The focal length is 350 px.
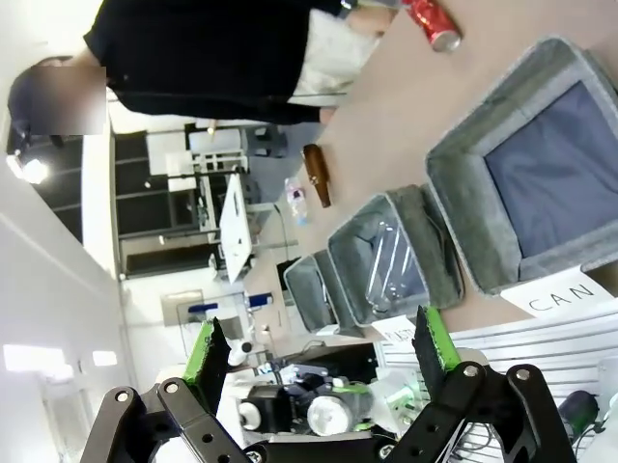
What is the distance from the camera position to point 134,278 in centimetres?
562.8

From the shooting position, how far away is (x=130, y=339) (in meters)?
5.206

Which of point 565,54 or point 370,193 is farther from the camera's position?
point 370,193

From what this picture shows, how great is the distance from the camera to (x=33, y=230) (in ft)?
7.720

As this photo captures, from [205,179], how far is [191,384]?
5751mm

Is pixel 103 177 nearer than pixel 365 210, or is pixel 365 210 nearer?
pixel 365 210

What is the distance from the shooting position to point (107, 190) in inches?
208.77

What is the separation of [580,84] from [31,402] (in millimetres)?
2803

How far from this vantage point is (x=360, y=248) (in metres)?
0.827

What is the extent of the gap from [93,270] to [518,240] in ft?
15.903

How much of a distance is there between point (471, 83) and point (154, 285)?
6.104 metres

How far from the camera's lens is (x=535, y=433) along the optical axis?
0.214ft

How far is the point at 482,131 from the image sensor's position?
43.2 cm

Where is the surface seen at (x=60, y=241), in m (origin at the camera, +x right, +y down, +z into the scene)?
(-2.593, 0.037, 3.018)

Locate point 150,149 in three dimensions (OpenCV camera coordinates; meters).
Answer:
(-2.826, -1.563, 5.671)

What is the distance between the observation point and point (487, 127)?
42.5 centimetres

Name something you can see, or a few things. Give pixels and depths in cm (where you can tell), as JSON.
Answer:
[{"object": "clear plastic bottle", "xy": [295, 197]}, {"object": "brown bottle", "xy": [318, 173], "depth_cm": 97.9}, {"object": "basket", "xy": [456, 167], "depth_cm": 48.5}, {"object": "red can", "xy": [432, 24], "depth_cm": 46.0}]

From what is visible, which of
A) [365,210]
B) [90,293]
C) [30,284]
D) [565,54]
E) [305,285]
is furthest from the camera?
[90,293]
